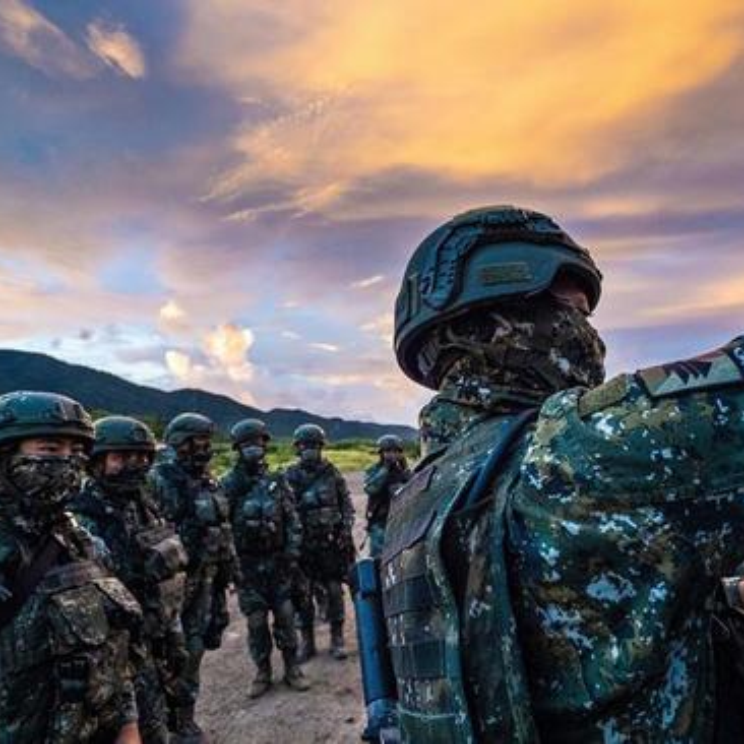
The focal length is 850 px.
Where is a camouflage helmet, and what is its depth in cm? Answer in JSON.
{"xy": [482, 271], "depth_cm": 107.9}
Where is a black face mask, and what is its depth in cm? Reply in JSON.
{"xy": [517, 352], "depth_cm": 106.5}
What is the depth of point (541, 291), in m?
1.070
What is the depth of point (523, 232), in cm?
111.7
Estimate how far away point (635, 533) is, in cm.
81.0
